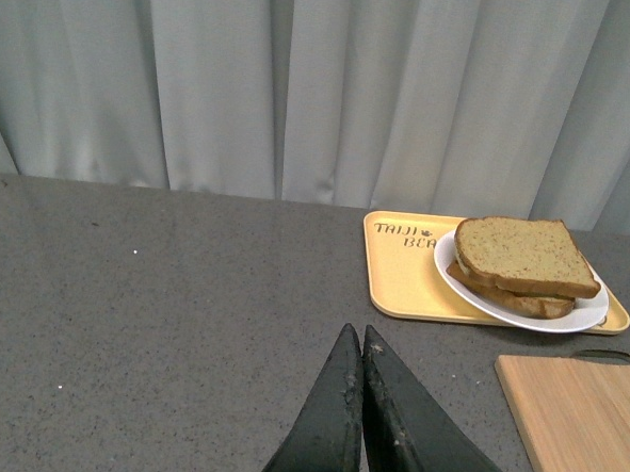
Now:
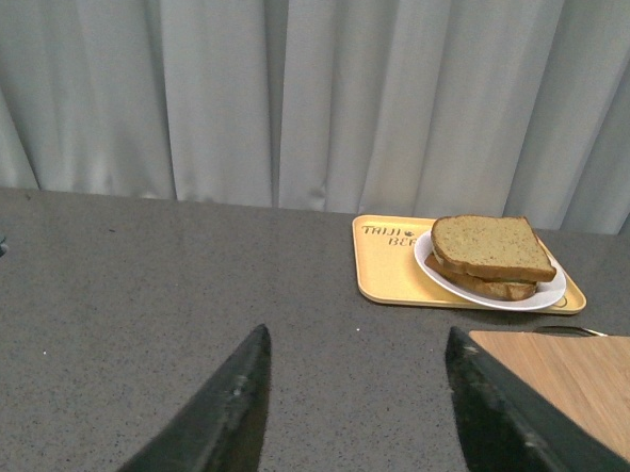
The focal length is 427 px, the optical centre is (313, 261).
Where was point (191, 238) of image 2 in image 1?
[183, 234]
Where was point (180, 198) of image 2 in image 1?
[173, 187]
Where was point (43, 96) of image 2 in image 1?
[18, 70]
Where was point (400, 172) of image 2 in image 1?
[418, 164]
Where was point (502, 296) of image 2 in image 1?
[535, 313]
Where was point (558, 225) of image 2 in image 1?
[591, 225]
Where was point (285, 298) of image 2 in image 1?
[287, 309]
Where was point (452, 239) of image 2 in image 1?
[479, 245]
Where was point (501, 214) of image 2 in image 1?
[529, 213]
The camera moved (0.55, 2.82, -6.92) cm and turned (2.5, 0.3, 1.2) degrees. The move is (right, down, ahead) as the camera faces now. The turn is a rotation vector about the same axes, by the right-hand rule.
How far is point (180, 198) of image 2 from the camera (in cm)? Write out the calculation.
In image 1: (173, 187)
Lens distortion: small
With the camera's turn undone = (173, 187) rotated by (-2.5, -0.3, -1.2) degrees = (170, 209)
Parallax in y = 209 - 198 = 11 px
Pixels from centre = 209 - 261 = -52 px
Depth = (focal length * move down - pixels from centre * move ahead) / parallax = (427 * 2.82 - (-52) * (-6.92)) / 11 = (1204.14 - 359.84) / 11 = 844.3 / 11 = 76.8 cm
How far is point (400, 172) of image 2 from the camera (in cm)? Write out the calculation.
In image 1: (418, 164)
Lens distortion: small
With the camera's turn undone = (418, 164) rotated by (-2.5, -0.3, -1.2) degrees = (413, 181)
Parallax in x = 413 - 400 = 13 px
Pixels from centre = 413 - 313 = 100 px
Depth = (focal length * move right - pixels from centre * move ahead) / parallax = (427 * 0.55 - 100 * (-6.92)) / 13 = (234.85 - (-692)) / 13 = 926.85 / 13 = 71.3 cm
